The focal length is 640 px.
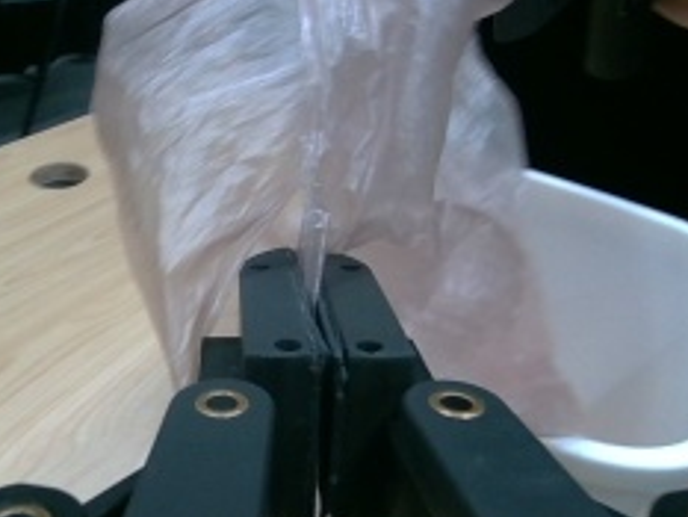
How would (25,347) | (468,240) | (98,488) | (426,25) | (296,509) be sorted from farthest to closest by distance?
(25,347), (98,488), (468,240), (426,25), (296,509)

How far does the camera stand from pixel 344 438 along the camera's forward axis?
0.08 m

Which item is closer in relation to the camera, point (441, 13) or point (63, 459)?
point (441, 13)

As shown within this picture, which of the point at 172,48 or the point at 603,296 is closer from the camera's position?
the point at 172,48

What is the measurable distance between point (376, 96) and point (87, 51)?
2.71 meters

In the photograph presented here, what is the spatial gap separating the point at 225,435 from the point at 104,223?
442 millimetres

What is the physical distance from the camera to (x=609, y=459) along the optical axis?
0.12 metres

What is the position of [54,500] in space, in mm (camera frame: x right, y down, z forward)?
(-27, 23, 55)

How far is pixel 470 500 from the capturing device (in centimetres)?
6.0

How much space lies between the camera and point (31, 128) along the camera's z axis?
78.98 inches

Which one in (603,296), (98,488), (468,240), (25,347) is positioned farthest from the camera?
(25,347)

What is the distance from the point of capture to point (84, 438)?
0.30 meters

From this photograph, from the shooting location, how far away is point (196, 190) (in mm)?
136

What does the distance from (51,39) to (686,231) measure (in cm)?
209.8

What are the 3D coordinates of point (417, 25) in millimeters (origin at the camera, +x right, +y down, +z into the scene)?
(14, -48, 138)

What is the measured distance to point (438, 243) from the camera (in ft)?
0.50

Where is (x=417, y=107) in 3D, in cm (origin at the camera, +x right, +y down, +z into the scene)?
(1.5, -3.1, 13.9)

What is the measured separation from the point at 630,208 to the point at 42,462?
0.27 meters

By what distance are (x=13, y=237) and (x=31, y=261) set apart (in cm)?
3.7

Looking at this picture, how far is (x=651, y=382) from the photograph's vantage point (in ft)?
0.79

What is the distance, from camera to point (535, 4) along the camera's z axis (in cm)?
21.1

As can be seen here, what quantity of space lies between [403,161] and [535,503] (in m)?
0.09

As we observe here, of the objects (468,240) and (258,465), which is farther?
(468,240)
